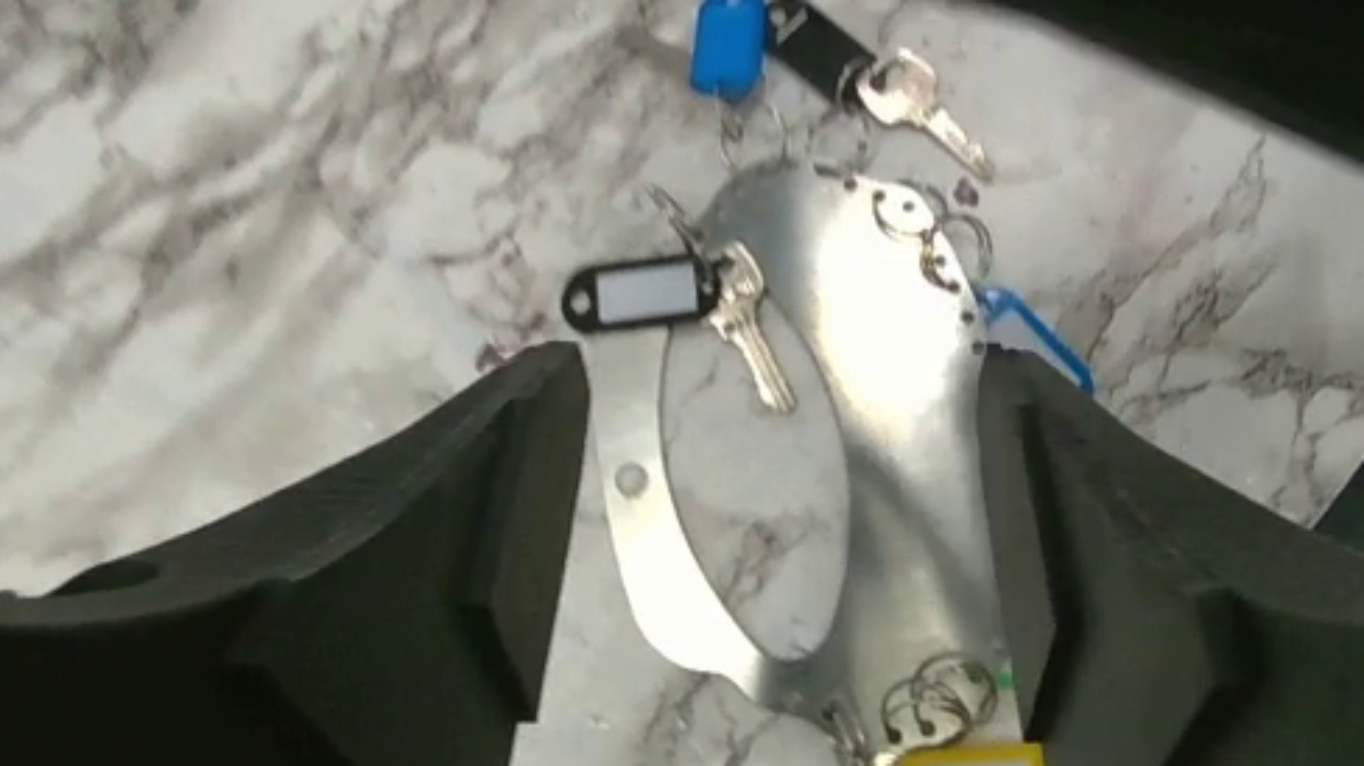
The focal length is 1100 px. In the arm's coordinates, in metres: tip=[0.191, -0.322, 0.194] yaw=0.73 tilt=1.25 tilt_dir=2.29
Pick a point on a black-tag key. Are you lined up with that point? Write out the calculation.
Black-tag key: pixel (641, 297)
Spot straight below the gripper: (797, 529)
Error right in the picture ≈ -0.047 m
Error up in the picture ≈ 0.068 m
Picture right, in the arm's axes = (cos(yaw), sin(yaw)) = (cos(0.73), sin(0.73)) = (0.745, 0.667)
Picture up, in the arm's axes = (-sin(yaw), cos(yaw)) = (-0.667, 0.745)
Move = error right × picture right + error up × picture up = -0.047 × (0.745, 0.667) + 0.068 × (-0.667, 0.745) = (-0.080, 0.019) m
Goal = tip + move = (0.191, -0.322) + (-0.080, 0.019) = (0.111, -0.303) m
Distance to move = √((-0.080)² + 0.019²) = 0.082 m
Lined up (within 0.02 m)? 0.082 ≥ 0.02, so no
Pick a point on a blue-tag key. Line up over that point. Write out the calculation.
Blue-tag key: pixel (728, 40)
Spot straight below the gripper: (797, 529)
Error right in the picture ≈ -0.022 m
Error up in the picture ≈ 0.147 m
Picture right, in the arm's axes = (cos(yaw), sin(yaw)) = (cos(0.73), sin(0.73)) = (0.745, 0.667)
Picture up, in the arm's axes = (-sin(yaw), cos(yaw)) = (-0.667, 0.745)
Move = error right × picture right + error up × picture up = -0.022 × (0.745, 0.667) + 0.147 × (-0.667, 0.745) = (-0.114, 0.095) m
Goal = tip + move = (0.191, -0.322) + (-0.114, 0.095) = (0.077, -0.227) m
Distance to move = √((-0.114)² + 0.095²) = 0.148 m
Lined up already (within 0.02 m)? 0.148 ≥ 0.02, so no
